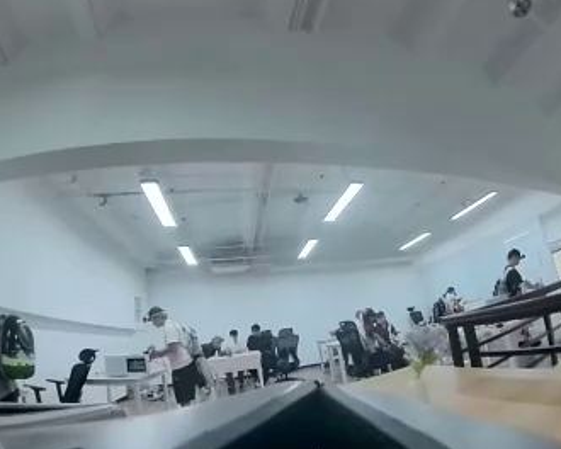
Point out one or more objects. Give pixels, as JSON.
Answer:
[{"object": "flowers", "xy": [424, 346]}]

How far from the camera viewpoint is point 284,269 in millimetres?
6021

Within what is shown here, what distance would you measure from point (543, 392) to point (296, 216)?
495.7 centimetres

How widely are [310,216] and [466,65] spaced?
12.570ft

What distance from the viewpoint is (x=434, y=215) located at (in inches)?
211.41

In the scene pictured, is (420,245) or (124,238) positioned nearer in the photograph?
(124,238)

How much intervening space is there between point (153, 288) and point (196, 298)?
101.9cm

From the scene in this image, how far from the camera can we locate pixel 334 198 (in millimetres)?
4700

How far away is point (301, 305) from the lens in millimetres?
5757

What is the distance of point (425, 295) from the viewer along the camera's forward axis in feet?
16.114

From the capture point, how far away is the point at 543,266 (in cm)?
309.9

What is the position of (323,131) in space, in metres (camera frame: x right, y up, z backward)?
(0.246, 0.555, -1.489)

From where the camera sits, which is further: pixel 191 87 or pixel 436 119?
pixel 436 119

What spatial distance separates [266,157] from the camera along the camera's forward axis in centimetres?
151.9

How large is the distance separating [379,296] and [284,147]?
5328mm

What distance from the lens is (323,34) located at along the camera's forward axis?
75.09 inches

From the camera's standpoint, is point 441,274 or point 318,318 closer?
point 441,274

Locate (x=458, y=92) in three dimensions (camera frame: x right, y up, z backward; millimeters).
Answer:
(1691, 1363, -2060)
